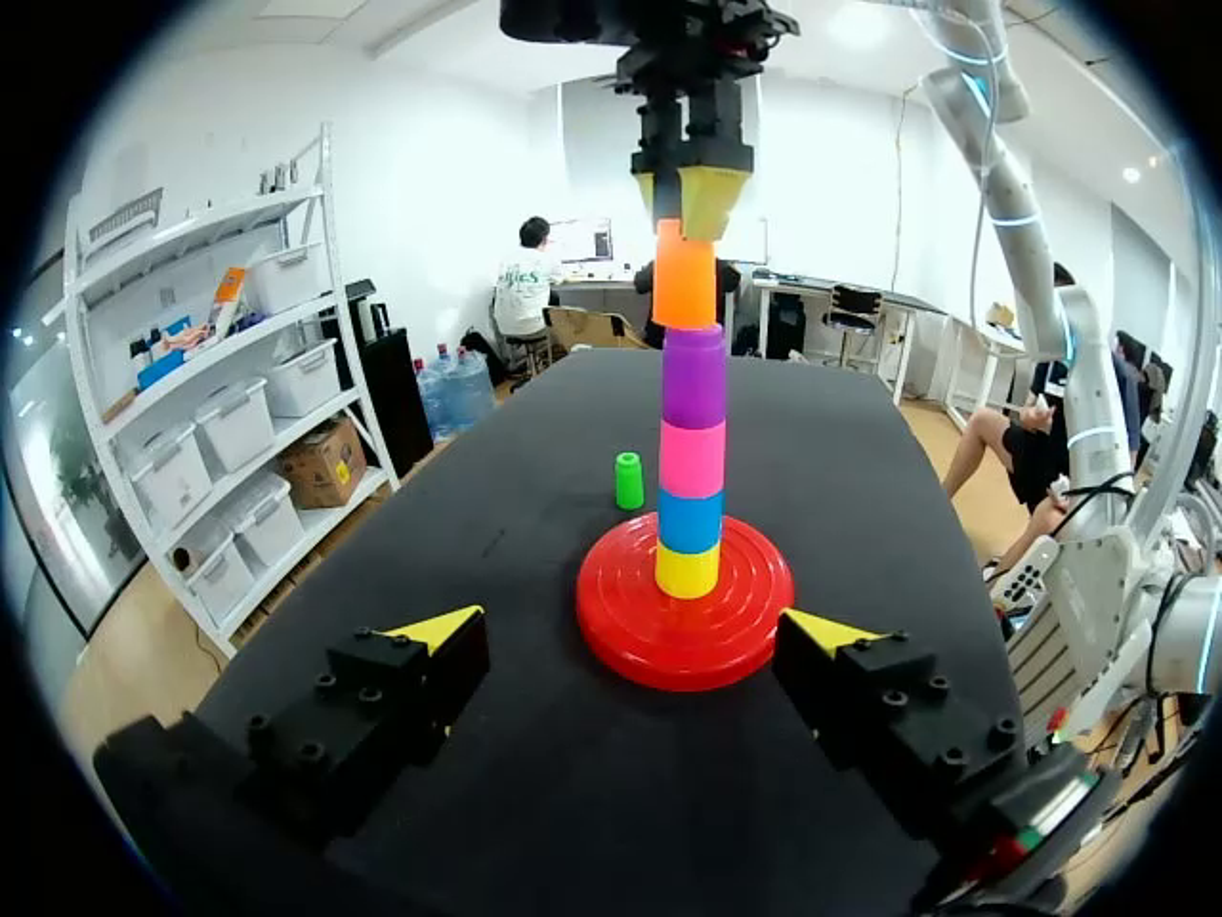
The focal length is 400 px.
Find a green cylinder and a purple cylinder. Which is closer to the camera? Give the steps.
Green cylinder: pixel (631, 478), depth ≈ 39.5 cm
Purple cylinder: pixel (694, 354), depth ≈ 19.2 cm
Comparison: 19.2 < 39.5
Closer: purple cylinder
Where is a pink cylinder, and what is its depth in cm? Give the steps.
Pixel: (694, 453)
Endpoints: (659, 459), (722, 461)
Span in the image = √((722 − 659)² + (461 − 459)²) = 63 px
Physical span ≈ 3.6 cm
Depth = focal length × physical span ÷ span in the image = 400 × 3.6 ÷ 63 = 22.9 cm
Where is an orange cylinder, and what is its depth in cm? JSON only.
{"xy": [684, 268], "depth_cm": 17.1}
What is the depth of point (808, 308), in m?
2.284
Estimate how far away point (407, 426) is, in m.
1.734
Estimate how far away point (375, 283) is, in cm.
159.4
